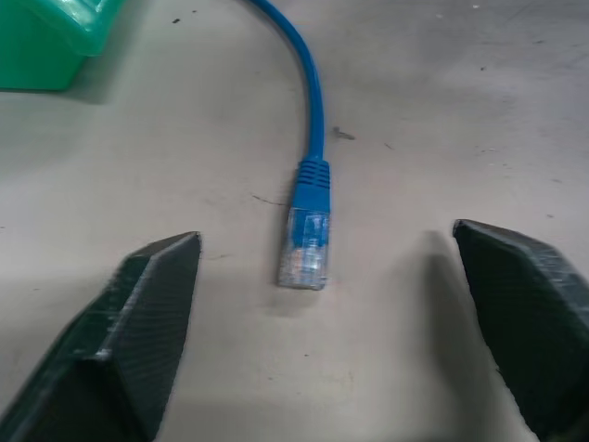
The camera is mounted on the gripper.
**How far into the scene is the spot at (x=416, y=189), counting from the camera? (in mm)**
112

**How far does the spot at (x=362, y=58) sit from the spot at (x=520, y=14)? (in mm)**
78

**What's farther from the viewpoint: the spot at (x=486, y=137) or the spot at (x=552, y=281)?**
spot at (x=486, y=137)

**Distance between the spot at (x=416, y=189) and the spot at (x=552, y=281) please
(in mm)**
52

